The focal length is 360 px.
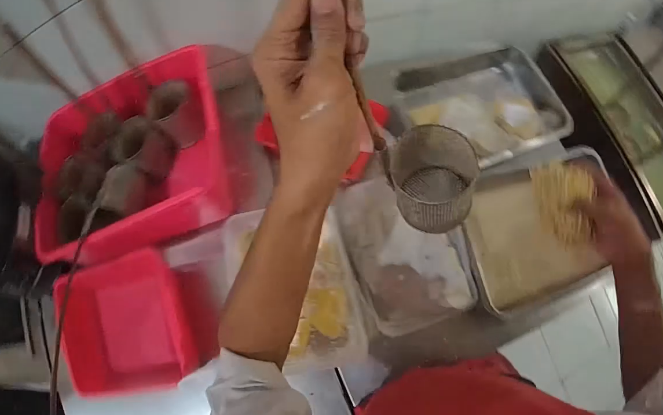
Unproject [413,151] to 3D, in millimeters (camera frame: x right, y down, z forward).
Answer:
(108, -74, 458)

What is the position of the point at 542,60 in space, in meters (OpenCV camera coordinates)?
(1.216, -0.843, 1.684)

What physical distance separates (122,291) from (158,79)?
1.305 feet

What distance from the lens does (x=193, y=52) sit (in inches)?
23.10

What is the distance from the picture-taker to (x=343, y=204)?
57.8 cm

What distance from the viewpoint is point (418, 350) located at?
1.891ft

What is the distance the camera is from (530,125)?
0.610 m

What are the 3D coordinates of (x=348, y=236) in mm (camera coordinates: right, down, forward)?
(26, 46, 561)

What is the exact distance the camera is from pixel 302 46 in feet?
0.638

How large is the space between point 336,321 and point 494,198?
337mm

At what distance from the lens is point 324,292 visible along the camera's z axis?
525mm

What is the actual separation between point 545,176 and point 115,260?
69.8 cm

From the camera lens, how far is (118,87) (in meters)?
0.587

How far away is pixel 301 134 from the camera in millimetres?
206

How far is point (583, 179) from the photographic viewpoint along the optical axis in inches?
13.25
